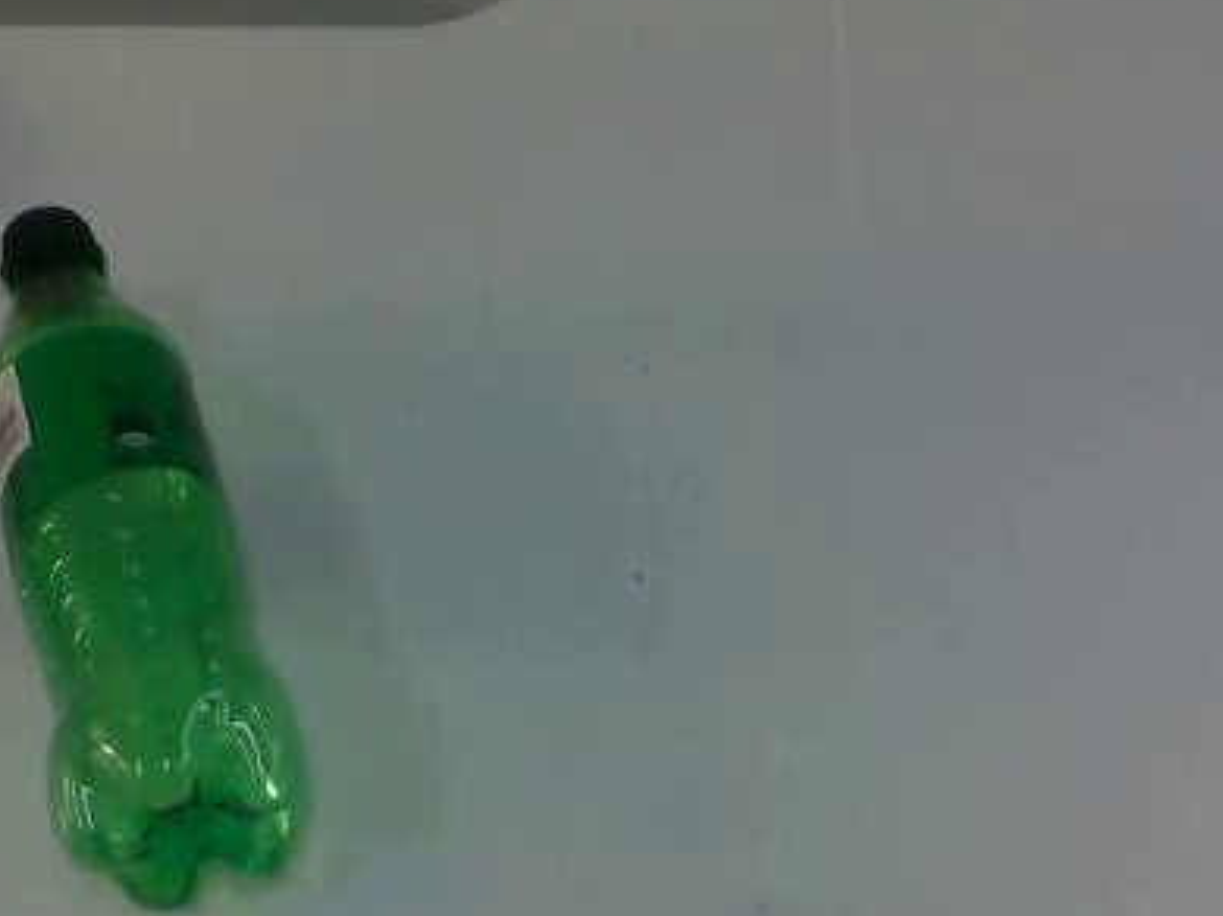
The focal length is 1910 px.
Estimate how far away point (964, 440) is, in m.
0.562
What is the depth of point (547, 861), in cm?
47.0
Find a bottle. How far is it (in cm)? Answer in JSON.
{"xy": [177, 760], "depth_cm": 43.3}
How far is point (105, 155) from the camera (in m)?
0.670
